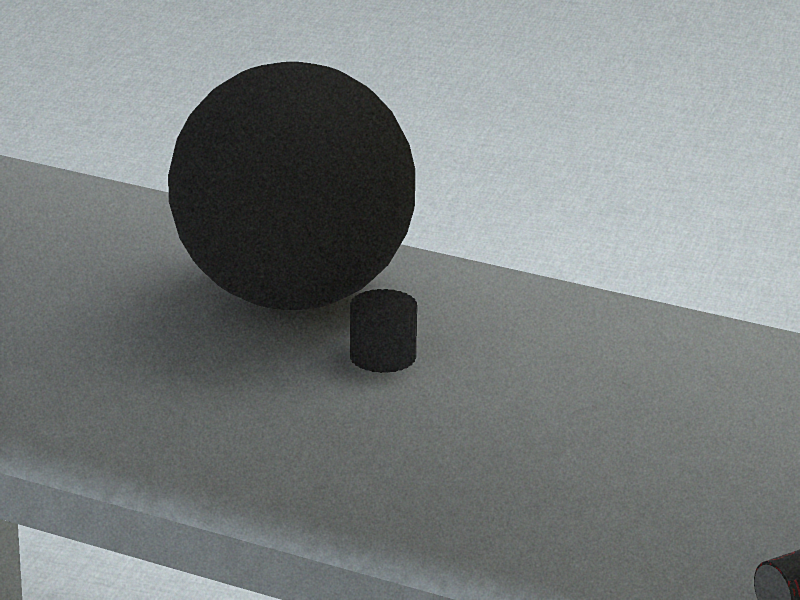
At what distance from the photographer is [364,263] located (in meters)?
0.672

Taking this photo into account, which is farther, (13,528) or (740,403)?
(13,528)

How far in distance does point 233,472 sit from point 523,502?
2.79 inches

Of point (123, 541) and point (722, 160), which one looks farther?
point (722, 160)

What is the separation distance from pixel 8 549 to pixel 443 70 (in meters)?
0.689

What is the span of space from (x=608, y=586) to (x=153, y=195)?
240mm

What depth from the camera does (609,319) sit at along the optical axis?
695mm

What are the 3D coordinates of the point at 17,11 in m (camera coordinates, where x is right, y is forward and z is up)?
(-0.233, 1.556, 0.175)

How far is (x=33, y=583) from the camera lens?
99.8 centimetres

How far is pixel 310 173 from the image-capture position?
0.656 metres

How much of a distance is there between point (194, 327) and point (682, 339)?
0.131m

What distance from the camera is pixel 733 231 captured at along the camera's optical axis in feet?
4.248

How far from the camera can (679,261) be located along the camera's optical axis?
126.3 centimetres

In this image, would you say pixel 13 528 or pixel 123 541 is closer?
pixel 123 541

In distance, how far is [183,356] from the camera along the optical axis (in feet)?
2.206

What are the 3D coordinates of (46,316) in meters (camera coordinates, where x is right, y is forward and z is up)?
(-0.095, 0.691, -0.004)

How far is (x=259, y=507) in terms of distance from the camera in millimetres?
606
